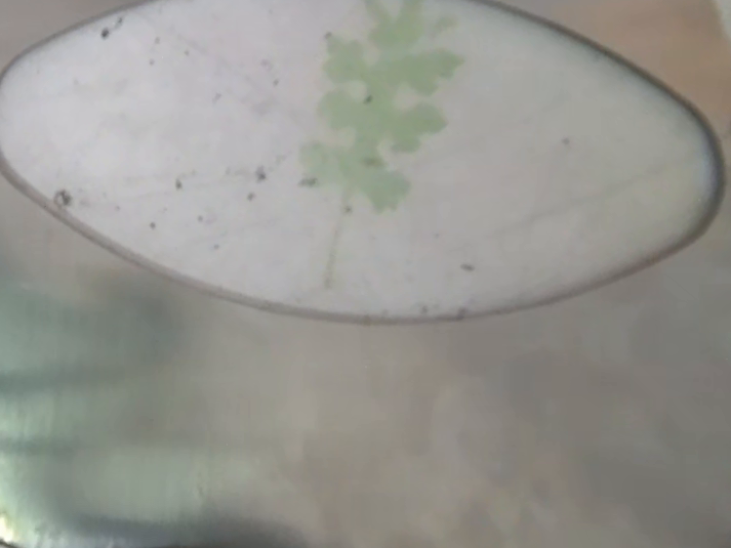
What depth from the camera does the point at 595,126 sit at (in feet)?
0.423

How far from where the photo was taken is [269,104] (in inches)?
4.47

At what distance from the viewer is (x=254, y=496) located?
110 mm

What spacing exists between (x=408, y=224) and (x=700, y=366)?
49 millimetres

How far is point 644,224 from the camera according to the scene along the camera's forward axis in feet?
0.429

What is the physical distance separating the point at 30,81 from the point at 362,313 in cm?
6.5

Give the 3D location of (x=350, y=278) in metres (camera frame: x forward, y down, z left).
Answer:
(0.116, 0.001, 0.004)

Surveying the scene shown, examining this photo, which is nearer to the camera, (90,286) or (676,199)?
(90,286)

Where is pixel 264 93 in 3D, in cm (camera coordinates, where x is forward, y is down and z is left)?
(11.3, -2.7, 1.7)

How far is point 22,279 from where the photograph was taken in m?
0.100

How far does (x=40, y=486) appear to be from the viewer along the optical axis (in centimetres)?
10.0

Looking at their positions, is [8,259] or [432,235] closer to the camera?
[8,259]

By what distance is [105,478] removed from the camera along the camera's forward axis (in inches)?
4.04

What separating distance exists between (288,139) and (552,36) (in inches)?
1.78

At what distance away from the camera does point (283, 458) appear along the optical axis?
0.111 metres

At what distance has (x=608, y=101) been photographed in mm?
130

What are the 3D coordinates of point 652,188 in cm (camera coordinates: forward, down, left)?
(13.1, -1.3, -4.2)

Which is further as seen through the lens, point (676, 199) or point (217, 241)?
point (676, 199)

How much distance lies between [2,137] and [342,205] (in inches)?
2.23

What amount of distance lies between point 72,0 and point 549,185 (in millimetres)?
82
